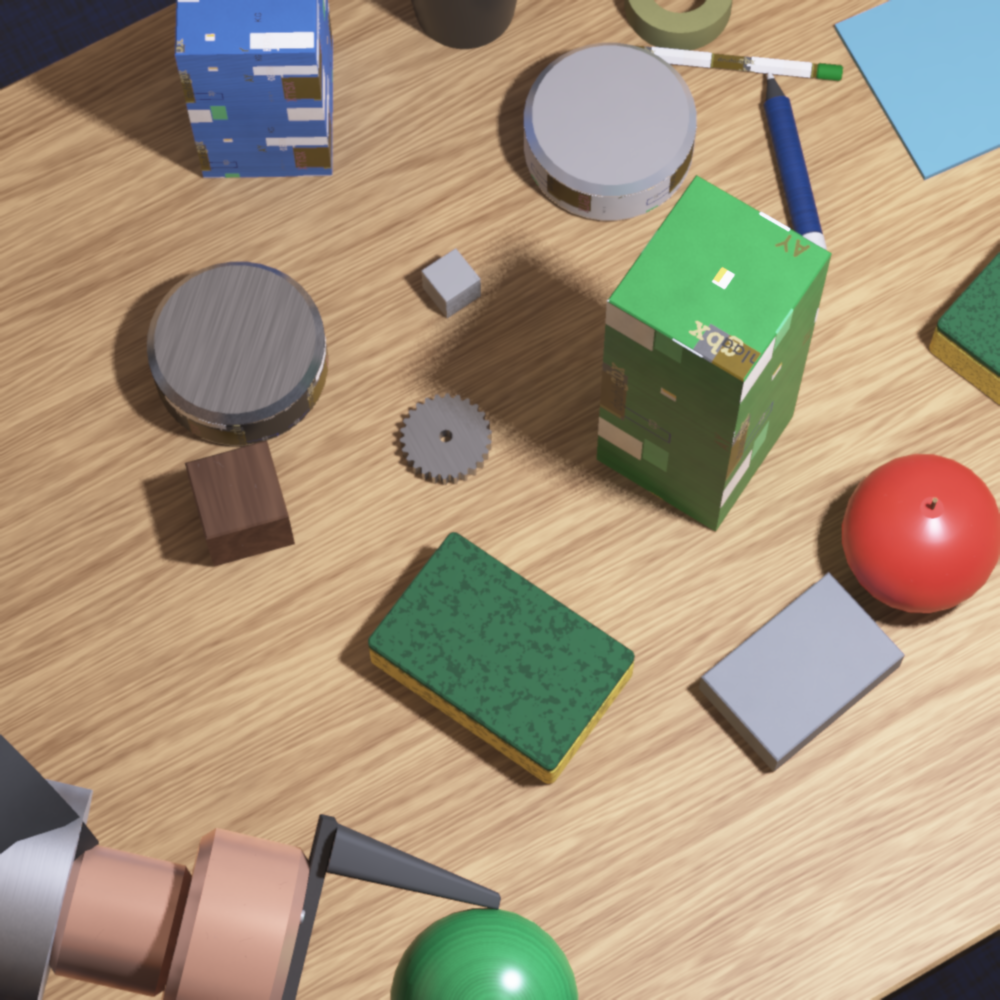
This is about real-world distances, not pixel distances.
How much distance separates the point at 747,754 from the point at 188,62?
0.411 m

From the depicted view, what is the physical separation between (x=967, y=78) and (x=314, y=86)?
33.8cm

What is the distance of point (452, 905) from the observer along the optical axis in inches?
50.28

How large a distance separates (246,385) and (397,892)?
0.817 ft

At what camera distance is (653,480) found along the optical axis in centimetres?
132.9

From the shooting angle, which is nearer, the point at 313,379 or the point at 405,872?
the point at 405,872

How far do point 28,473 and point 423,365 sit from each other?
19.7 cm

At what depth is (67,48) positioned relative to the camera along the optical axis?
2348 millimetres

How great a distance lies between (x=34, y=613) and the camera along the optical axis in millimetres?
1327

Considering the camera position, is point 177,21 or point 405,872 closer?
point 405,872

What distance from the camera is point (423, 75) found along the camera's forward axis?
1.426 metres

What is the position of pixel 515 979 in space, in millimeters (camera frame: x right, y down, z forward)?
(5, 164, 965)

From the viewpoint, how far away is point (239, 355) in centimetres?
133.5

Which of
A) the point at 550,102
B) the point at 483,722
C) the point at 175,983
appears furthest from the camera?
the point at 550,102

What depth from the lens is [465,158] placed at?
1.410 m

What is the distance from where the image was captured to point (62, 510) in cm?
134.6

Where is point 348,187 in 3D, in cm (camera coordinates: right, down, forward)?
(-7.6, -15.6, 140.5)
